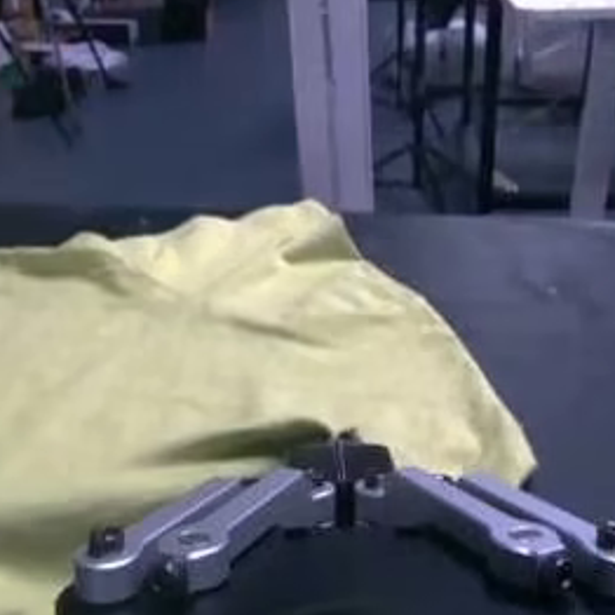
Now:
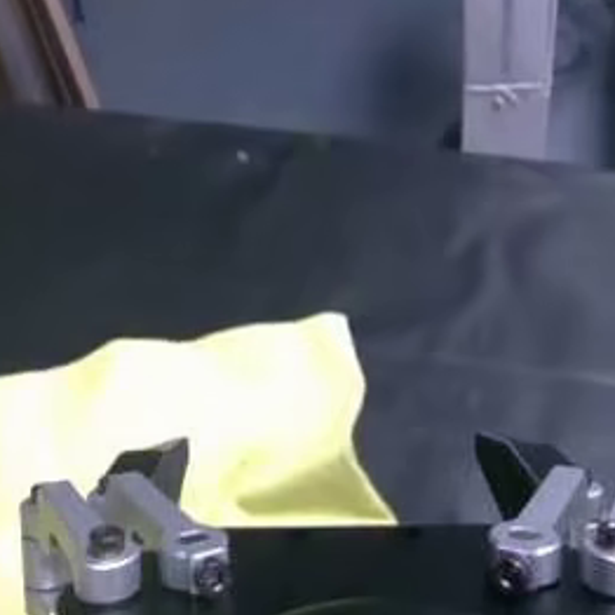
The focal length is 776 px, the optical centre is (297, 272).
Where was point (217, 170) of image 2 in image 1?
[125, 228]
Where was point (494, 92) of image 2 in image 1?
hidden
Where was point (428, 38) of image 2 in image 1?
hidden
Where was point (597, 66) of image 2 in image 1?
hidden
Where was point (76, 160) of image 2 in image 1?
[19, 228]
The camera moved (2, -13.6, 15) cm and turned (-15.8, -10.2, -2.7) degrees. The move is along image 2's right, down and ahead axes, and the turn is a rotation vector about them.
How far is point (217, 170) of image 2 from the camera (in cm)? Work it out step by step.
Match in image 1: (125, 228)
Lens distortion: small
Corrected for the turn = (125, 228) rotated by (15.8, 10.2, 2.7) degrees = (269, 2)
Parallax in y = 2 - 170 = -168 px
Pixels from centre = 2 - 272 = -270 px
Depth = (focal length * move down - pixels from centre * move ahead) / parallax = (776 * (-13.6) - (-270) * 15) / (-168) = (-10553.6 - (-4050)) / (-168) = -6503.6 / (-168) = 38.7 cm
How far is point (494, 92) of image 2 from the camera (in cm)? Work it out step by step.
Match in image 1: hidden, so can't triangulate
Depth ≈ 104.4 cm
